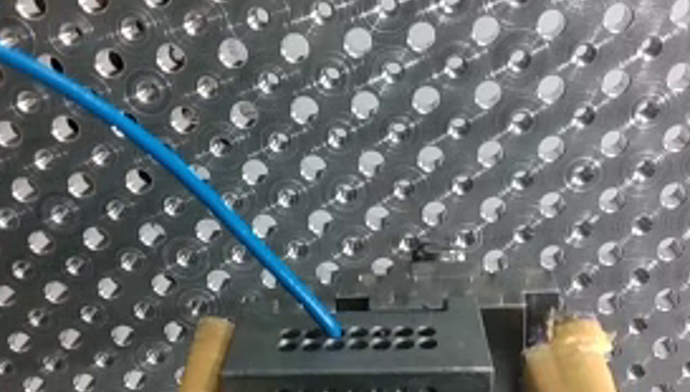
What's the as-the-crow-flies distance from the spot at pixel (521, 107) to the spot at pixel (683, 99) in centimetres? -> 5.8
The spot at pixel (623, 26) vs the spot at pixel (213, 261): is the first one farther from the camera? (yes/no) -> no
I want to know how far the spot at pixel (683, 99) is from the camera. [centimetres] -> 27.4
What depth would a depth sensor at the camera report for the spot at pixel (521, 107) in centimetres? -> 28.1
Distance between the spot at pixel (216, 51) and the spot at pixel (99, 165) please
[centimetres] -> 6.9
How far is the spot at pixel (216, 51) from me, looking through this camera in centimetres? -> 28.6
